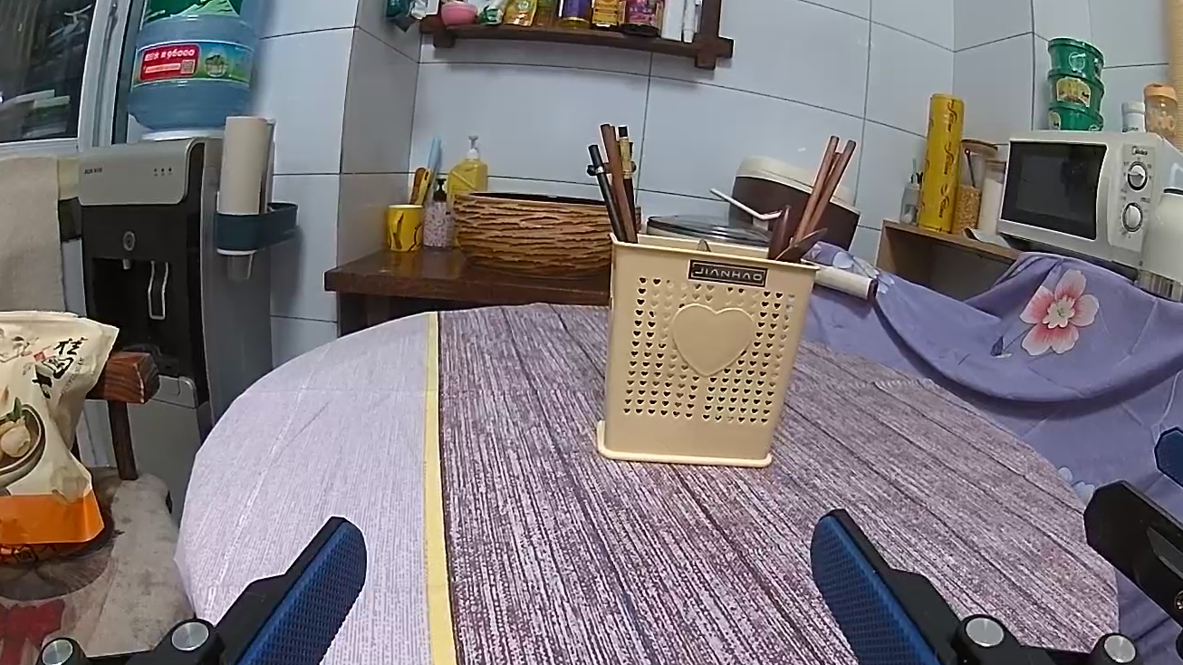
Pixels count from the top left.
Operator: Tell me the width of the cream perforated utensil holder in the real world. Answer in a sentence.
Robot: I'd say 132 mm.
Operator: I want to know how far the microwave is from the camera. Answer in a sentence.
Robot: I'd say 793 mm.
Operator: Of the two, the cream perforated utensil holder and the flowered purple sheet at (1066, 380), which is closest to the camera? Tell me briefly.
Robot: The cream perforated utensil holder, it seems.
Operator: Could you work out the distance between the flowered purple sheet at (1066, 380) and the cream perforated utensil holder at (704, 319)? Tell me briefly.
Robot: approx 680 mm
